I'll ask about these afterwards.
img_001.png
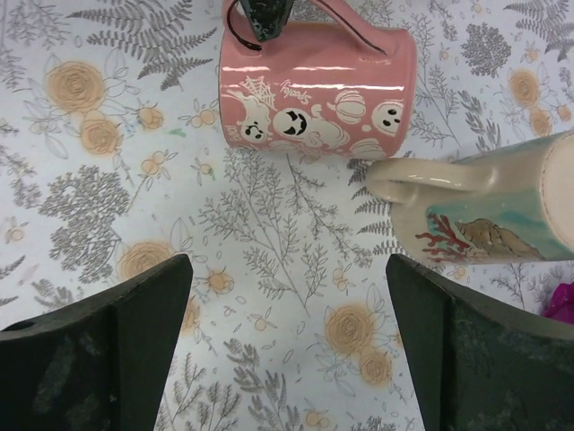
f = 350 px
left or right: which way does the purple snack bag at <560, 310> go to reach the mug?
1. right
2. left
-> 2. left
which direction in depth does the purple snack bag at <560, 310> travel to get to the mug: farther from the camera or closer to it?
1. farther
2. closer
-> 2. closer
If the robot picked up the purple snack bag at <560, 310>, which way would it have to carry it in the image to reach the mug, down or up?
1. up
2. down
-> 1. up
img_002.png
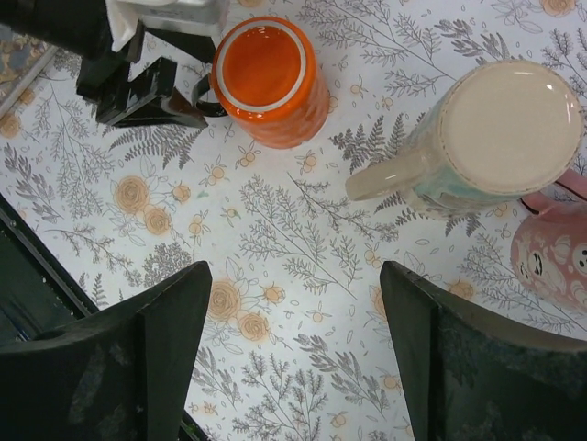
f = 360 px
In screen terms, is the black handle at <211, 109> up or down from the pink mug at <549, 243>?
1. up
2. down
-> 1. up
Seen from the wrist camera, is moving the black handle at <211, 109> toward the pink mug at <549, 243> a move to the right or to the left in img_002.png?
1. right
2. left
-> 1. right
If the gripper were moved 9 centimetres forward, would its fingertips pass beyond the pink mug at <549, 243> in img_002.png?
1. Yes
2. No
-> 1. Yes
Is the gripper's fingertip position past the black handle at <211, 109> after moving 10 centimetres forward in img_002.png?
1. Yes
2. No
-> 2. No
